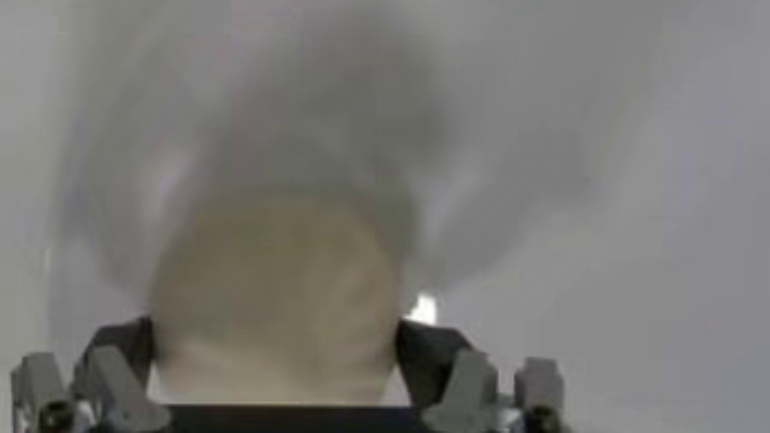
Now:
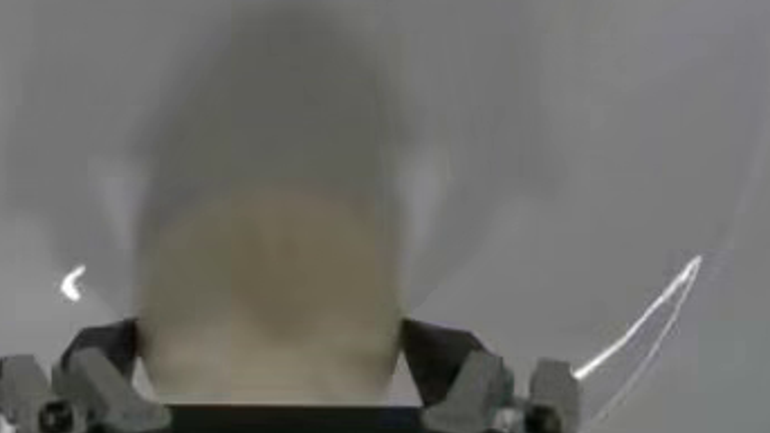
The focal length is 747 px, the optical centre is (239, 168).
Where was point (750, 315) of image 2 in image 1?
out of view
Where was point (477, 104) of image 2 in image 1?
[758, 427]
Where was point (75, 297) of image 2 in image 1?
out of view
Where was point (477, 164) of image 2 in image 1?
out of view
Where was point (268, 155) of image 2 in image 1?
out of view
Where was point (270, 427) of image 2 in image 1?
on the gripper
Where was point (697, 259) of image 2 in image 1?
out of view
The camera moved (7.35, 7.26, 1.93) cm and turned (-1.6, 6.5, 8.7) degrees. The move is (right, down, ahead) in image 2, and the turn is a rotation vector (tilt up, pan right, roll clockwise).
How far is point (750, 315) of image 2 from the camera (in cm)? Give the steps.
In image 1: out of view, so can't triangulate
Depth by eye ≈ 26.1 cm
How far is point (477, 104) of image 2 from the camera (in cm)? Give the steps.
In image 1: (758, 427)
Lens distortion: small
With the camera's turn undone = (758, 427) rotated by (1.6, -6.5, -8.7) degrees = (666, 318)
Disparity in y = 318 - 104 = 214 px
Pixels from centre = 318 - 168 = 150 px
Depth = (focal length × move down - pixels from centre × move ahead) / disparity = (747 × 7.26 - 150 × 1.93) / 214 = (5423.22 - 289.5) / 214 = 5133.72 / 214 = 24.0 cm
